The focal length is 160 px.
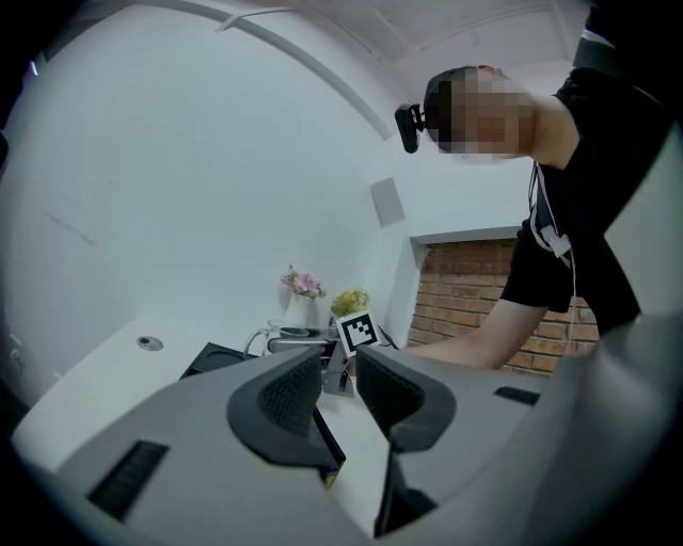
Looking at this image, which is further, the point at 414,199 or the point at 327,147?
the point at 414,199

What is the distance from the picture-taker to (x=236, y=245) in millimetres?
429

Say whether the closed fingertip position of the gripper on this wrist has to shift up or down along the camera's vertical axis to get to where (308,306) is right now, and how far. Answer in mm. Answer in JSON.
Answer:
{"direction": "down", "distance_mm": 50}

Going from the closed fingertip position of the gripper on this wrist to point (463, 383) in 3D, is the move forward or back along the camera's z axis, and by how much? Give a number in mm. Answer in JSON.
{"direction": "back", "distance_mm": 57}

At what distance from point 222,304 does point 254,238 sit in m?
0.223

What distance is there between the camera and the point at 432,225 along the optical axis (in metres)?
0.669

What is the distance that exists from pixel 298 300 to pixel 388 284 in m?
0.405

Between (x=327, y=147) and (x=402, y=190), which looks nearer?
(x=327, y=147)

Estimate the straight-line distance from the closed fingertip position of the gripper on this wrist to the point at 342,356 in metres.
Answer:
0.160

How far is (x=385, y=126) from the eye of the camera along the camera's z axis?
796mm

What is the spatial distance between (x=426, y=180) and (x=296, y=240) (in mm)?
784

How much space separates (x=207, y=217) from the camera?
37.1cm

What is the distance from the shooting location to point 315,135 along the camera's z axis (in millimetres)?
575

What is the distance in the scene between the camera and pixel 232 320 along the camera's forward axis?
42.0cm

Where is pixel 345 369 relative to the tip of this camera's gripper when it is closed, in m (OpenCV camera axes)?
(-0.002, 0.110, 0.137)

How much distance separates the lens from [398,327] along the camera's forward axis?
27.77 inches

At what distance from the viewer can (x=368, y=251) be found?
0.771 metres

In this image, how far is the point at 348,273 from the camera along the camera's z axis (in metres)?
0.694

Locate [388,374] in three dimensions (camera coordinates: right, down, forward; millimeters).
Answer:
(26, 56, 77)

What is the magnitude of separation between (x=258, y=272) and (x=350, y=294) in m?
0.317

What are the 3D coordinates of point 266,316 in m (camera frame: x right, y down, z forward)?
(-0.245, 0.142, 0.484)

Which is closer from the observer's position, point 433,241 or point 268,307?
point 268,307

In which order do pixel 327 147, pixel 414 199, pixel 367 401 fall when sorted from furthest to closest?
pixel 414 199 > pixel 327 147 > pixel 367 401

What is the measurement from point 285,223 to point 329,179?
288 millimetres

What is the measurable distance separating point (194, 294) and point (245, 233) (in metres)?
0.236

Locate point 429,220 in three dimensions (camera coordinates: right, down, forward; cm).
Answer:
(41.7, -24.9, 69.0)

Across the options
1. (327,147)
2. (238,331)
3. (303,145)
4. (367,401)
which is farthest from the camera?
(327,147)
